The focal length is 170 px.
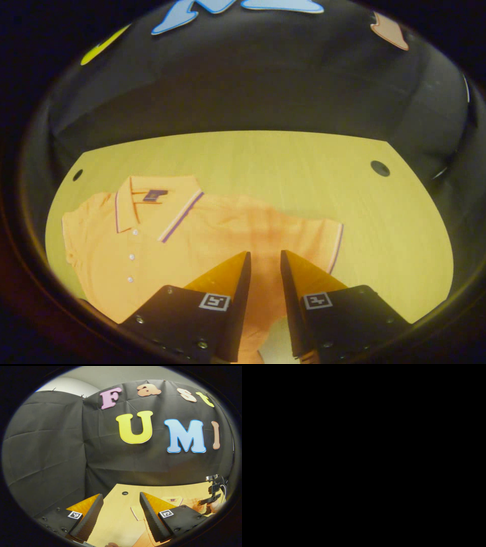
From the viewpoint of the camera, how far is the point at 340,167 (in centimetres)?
28.7

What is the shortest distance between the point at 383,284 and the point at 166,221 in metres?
0.334

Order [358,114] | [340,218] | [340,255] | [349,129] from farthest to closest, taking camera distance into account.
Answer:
[349,129] > [358,114] > [340,218] > [340,255]

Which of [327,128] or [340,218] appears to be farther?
[327,128]

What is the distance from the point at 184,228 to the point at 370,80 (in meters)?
0.526

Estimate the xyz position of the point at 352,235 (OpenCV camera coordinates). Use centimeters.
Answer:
(15.2, 8.7, 18.0)

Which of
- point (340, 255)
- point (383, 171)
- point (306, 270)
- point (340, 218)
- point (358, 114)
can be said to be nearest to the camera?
point (306, 270)

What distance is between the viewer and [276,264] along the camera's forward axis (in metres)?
0.168

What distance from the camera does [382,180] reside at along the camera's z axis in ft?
0.816

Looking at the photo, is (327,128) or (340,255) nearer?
(340,255)

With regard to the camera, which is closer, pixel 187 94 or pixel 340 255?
pixel 340 255

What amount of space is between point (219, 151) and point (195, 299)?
320mm

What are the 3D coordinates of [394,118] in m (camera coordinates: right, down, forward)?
(0.435, -0.224, 0.283)

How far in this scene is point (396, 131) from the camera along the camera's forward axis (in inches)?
12.32

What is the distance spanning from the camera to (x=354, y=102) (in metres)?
0.291

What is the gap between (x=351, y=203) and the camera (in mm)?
221

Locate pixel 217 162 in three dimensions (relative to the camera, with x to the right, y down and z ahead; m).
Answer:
(-0.051, -0.043, 0.320)

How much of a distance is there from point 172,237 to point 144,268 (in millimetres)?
70

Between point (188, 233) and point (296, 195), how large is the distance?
17.6 cm

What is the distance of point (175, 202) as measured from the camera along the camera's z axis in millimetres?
244

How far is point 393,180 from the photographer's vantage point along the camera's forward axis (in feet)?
0.808

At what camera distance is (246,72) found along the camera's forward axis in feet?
0.901

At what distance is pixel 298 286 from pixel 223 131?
1.372 ft
